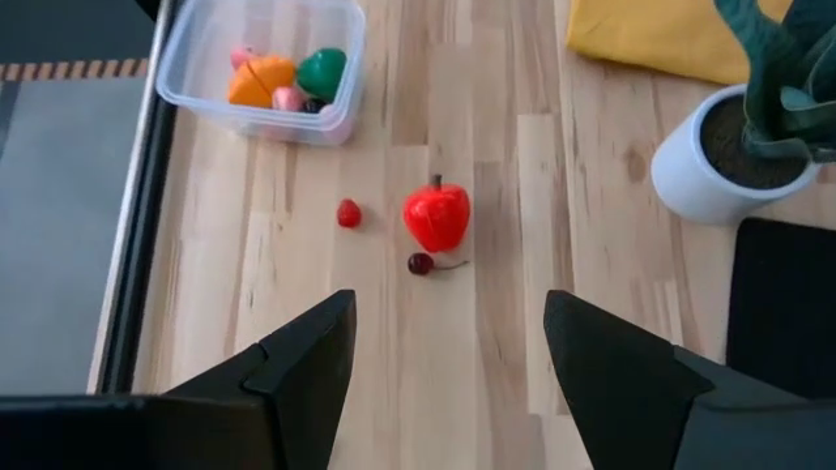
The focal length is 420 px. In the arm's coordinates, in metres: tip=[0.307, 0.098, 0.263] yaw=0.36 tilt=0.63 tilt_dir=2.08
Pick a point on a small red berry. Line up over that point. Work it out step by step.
Small red berry: pixel (349, 216)
Going straight down, the gripper lands at: (468, 344)
Gap right in the image: about -0.105 m
Gap up in the image: about 0.116 m
Image right, in the arm's axes = (cos(yaw), sin(yaw)) = (cos(0.36), sin(0.36)) = (0.936, 0.352)
Image up, in the arm's axes = (-sin(yaw), cos(yaw)) = (-0.352, 0.936)
Move = gap right * image right + gap up * image up = -0.105 * (0.936, 0.352) + 0.116 * (-0.352, 0.936) = (-0.139, 0.072) m
New position = tip + move = (0.307, 0.098) + (-0.139, 0.072) = (0.168, 0.170) m
Distance to move = sqrt((-0.139)^2 + 0.072^2) = 0.157 m
Lined up before moving (within 0.02 m)? 0.157 >= 0.02, so no
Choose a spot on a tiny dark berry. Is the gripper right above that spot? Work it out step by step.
Tiny dark berry: pixel (419, 263)
Going straight down, the gripper lands at: (468, 344)
Gap right in the image: about -0.040 m
Gap up in the image: about 0.071 m
Image right, in the arm's axes = (cos(yaw), sin(yaw)) = (cos(0.36), sin(0.36)) = (0.936, 0.352)
Image up, in the arm's axes = (-sin(yaw), cos(yaw)) = (-0.352, 0.936)
Move = gap right * image right + gap up * image up = -0.040 * (0.936, 0.352) + 0.071 * (-0.352, 0.936) = (-0.062, 0.052) m
New position = tip + move = (0.307, 0.098) + (-0.062, 0.052) = (0.245, 0.150) m
Distance to move = sqrt((-0.062)^2 + 0.052^2) = 0.081 m
Lined up (within 0.02 m)? 0.081 >= 0.02, so no
